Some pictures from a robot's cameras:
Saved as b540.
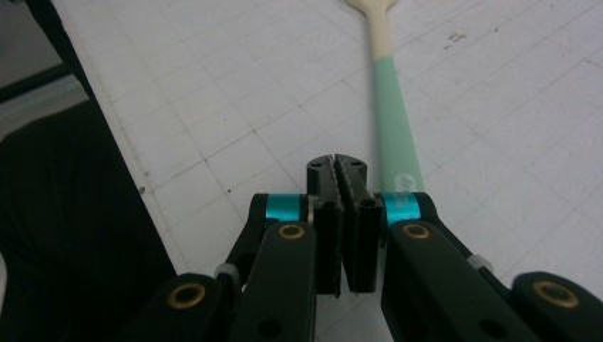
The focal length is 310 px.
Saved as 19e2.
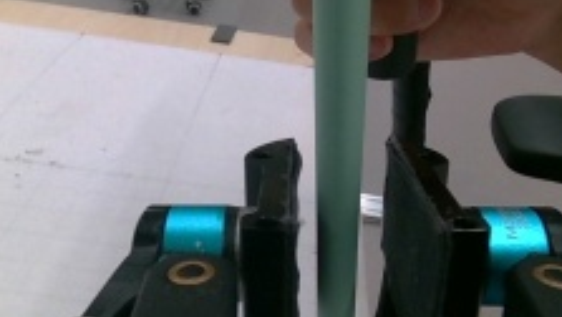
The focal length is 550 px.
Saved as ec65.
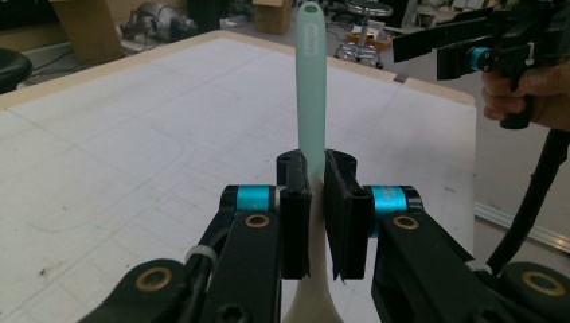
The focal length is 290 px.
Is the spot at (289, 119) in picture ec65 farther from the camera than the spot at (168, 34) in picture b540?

Yes.

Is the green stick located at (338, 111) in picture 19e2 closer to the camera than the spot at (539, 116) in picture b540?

Yes.

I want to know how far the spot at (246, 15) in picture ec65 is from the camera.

3.334 metres.

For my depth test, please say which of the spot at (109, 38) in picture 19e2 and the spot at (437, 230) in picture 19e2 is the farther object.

The spot at (109, 38) in picture 19e2.

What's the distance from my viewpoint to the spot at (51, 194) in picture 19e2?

0.320 metres.

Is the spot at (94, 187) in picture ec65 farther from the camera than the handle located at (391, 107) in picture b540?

Yes.

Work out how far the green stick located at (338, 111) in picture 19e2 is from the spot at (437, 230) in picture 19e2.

0.022 metres.

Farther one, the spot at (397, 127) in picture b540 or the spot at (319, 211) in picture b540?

The spot at (397, 127) in picture b540.

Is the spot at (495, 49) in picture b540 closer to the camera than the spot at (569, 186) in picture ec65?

Yes.

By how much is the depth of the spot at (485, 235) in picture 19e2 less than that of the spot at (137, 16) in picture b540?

0.112 metres.

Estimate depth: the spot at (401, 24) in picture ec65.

3.160 metres.

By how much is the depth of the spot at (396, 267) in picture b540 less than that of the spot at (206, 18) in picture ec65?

2.880 metres.

